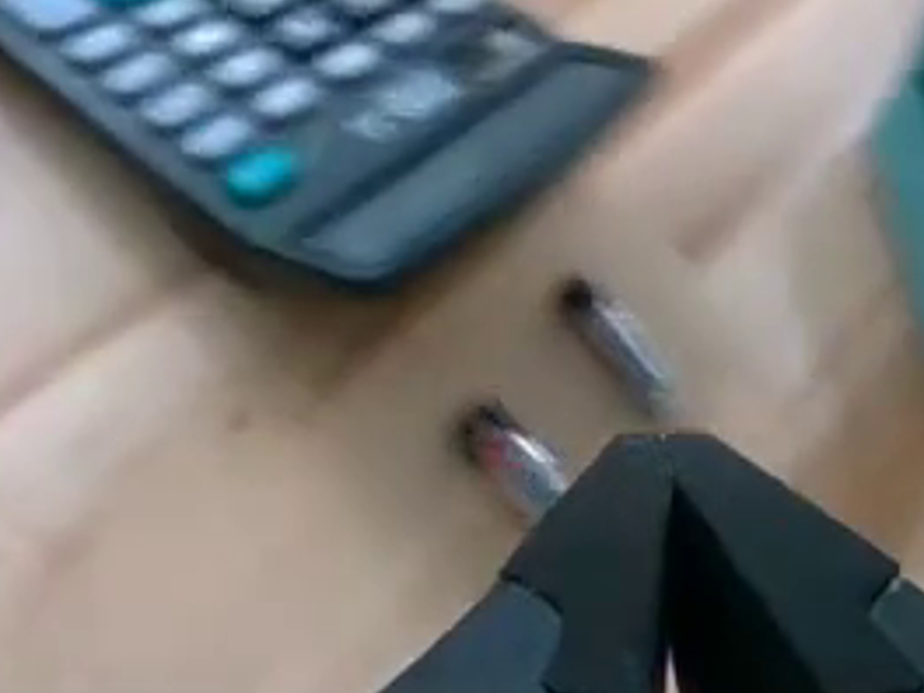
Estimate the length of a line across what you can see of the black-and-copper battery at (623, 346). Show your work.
Actual span ≈ 4.4 cm
Opposite edges: (568, 281), (674, 407)
Span in pixels = √((674 − 568)² + (407 − 281)²) = 165 px
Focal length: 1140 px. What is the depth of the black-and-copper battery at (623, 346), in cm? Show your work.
Distance from the camera = focal length × actual span ÷ span in pixels = 1140 × 4.4 ÷ 165 = 30.4 cm
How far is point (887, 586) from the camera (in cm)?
7.3
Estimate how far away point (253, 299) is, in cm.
27.5
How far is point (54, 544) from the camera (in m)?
0.230
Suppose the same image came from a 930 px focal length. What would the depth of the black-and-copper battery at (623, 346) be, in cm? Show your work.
Distance from the camera = focal length × actual span ÷ span in pixels = 930 × 4.4 ÷ 165 = 24.8 cm
